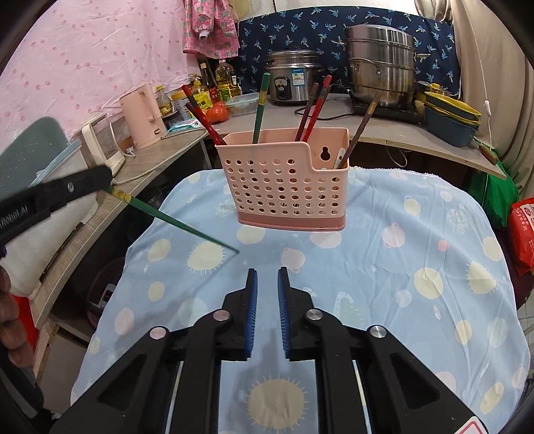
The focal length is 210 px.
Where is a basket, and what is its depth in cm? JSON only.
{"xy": [284, 183], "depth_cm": 27.8}
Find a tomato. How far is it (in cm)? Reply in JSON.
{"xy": [217, 113], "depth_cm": 72.4}
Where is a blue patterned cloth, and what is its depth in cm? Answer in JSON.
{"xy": [416, 262], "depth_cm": 23.9}
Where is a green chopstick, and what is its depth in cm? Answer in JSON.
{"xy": [266, 77], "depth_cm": 17.8}
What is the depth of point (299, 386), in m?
0.168
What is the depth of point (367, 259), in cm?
26.4
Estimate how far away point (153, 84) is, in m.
0.708
